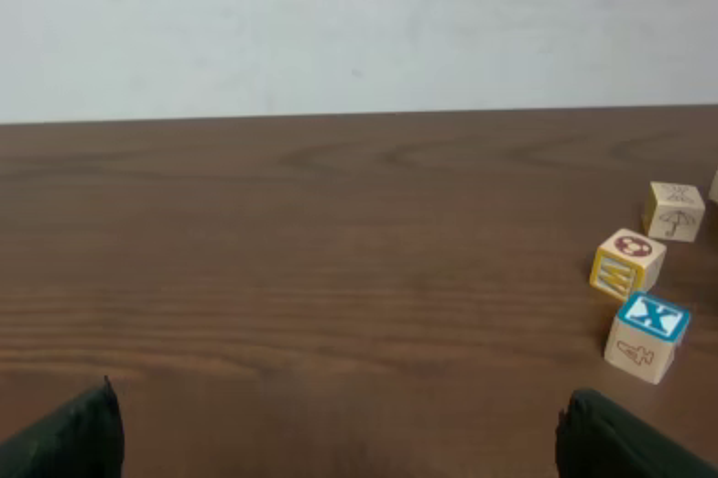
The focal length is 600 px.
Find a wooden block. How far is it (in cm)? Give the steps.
Pixel: (649, 328)
Opposite edges: (629, 372), (661, 300)
Size in pixels = √((661 − 629)² + (372 − 300)²) = 79 px
Real size ≈ 4.1 cm
Depth = focal length × real size / size in pixels = 600 × 4.1 / 79 = 31.1 cm
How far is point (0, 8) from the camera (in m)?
0.553
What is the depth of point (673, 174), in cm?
48.6
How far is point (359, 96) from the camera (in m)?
0.599
